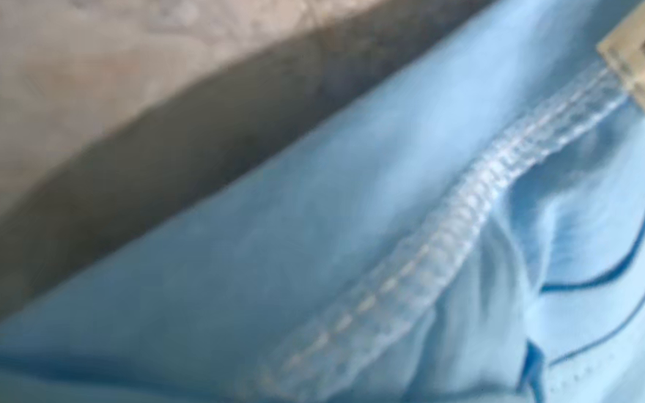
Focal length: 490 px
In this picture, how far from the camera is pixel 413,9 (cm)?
That's 6.4 centimeters.
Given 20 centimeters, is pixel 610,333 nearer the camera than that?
yes
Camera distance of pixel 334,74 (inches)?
Its depth is about 2.5 inches.
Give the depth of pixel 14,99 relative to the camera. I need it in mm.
Its depth is about 55 millimeters.
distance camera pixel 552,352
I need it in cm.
Its depth is about 9.3 centimeters.
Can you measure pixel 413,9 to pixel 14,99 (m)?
0.043 meters
